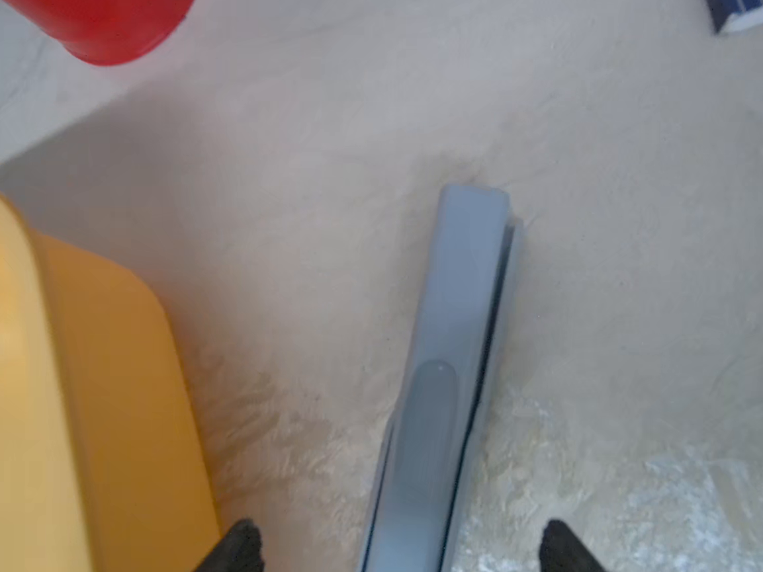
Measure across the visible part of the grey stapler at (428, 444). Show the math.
Actual size ≈ 2.4 cm
Opposite edges: (386, 435), (467, 452)
Size in the image = √((467 - 386)² + (452 - 435)²) = 83 px
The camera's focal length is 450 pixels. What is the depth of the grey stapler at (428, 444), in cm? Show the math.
Distance from the camera = focal length · actual size / size in the image = 450 · 2.4 / 83 = 13.0 cm
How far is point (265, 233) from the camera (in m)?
0.18
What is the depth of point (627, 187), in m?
0.15
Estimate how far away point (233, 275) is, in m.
0.19
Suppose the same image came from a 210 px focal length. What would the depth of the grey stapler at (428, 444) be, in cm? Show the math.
Distance from the camera = focal length · actual size / size in the image = 210 · 2.4 / 83 = 6.1 cm
